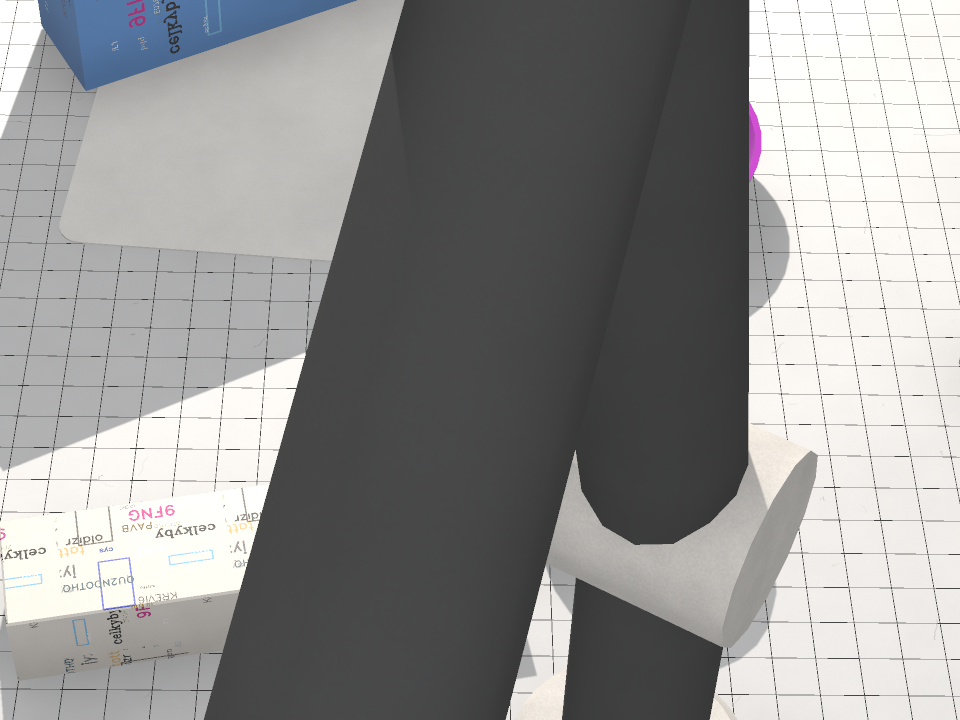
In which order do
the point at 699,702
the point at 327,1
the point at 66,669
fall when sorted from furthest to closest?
the point at 327,1
the point at 66,669
the point at 699,702

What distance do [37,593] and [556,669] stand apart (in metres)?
0.196

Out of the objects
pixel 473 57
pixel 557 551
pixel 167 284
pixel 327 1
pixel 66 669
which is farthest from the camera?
pixel 327 1

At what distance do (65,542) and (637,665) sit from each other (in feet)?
0.807

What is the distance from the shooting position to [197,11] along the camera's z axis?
3.522 ft

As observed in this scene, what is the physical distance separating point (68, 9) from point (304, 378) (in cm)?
69.5

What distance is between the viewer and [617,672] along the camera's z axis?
0.723 metres

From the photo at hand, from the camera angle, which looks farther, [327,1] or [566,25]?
[327,1]

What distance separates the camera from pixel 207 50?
1.094 metres

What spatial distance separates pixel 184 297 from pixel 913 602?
1.100 feet

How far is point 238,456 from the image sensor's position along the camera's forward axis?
3.045 feet

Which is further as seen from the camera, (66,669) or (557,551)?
(66,669)

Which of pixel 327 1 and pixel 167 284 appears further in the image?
pixel 327 1

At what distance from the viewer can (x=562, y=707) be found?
0.810 meters

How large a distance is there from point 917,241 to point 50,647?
42.9cm

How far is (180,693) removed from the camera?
2.793 feet

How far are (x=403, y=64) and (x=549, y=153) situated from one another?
3.2cm

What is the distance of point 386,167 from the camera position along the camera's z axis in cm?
38.8

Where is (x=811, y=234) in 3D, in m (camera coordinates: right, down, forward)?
(0.149, -0.056, 1.023)

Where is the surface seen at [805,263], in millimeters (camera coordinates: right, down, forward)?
(144, -43, 1011)

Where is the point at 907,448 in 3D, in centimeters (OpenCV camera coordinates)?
(17.6, 3.7, 94.1)

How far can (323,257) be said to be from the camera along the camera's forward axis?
1.004 metres

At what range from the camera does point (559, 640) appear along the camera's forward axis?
872mm
